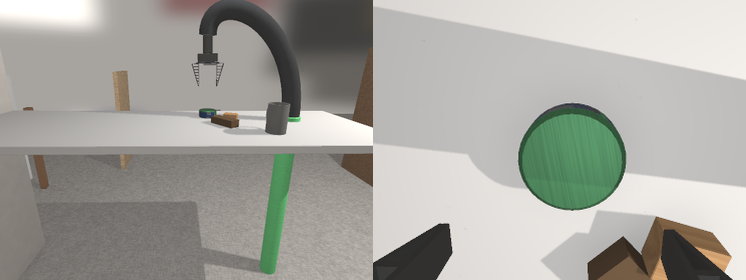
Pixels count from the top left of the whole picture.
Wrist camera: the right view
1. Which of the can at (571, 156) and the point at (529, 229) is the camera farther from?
the point at (529, 229)
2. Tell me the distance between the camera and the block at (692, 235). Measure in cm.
25 centimeters
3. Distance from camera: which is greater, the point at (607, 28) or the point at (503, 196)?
the point at (503, 196)
